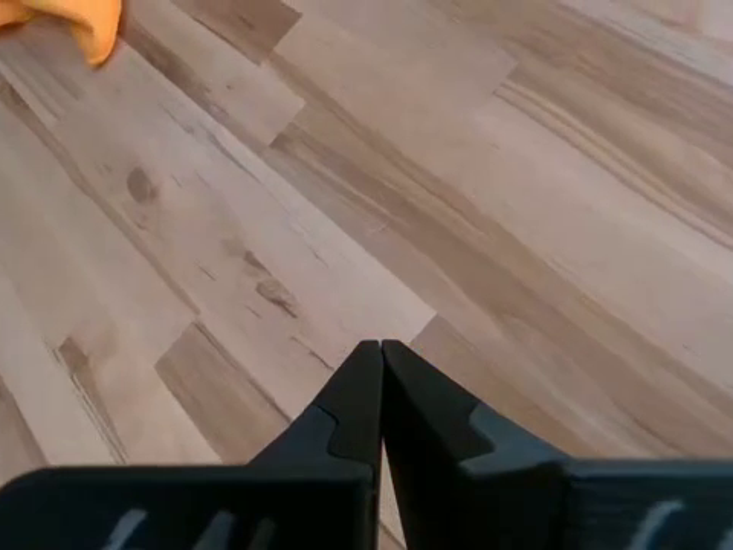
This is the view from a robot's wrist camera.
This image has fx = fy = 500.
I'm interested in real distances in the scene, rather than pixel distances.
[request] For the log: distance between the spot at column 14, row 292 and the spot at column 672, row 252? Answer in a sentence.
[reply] The real-world distance between the spot at column 14, row 292 and the spot at column 672, row 252 is approximately 39.1 centimeters.
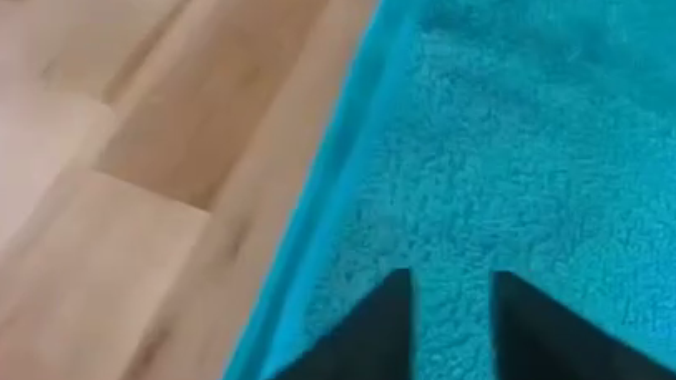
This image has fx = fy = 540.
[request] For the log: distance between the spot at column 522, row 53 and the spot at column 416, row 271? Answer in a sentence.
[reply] The real-world distance between the spot at column 522, row 53 and the spot at column 416, row 271 is approximately 10.2 centimeters.
